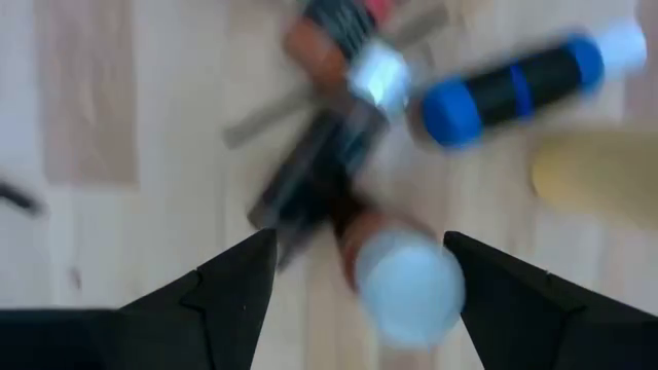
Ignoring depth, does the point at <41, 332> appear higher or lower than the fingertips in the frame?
Lower.

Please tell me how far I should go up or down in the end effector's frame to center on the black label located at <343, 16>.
0.07 m up.

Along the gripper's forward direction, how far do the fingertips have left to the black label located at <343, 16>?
0.06 m.

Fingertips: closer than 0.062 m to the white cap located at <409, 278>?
Yes.

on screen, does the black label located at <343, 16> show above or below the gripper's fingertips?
Above.

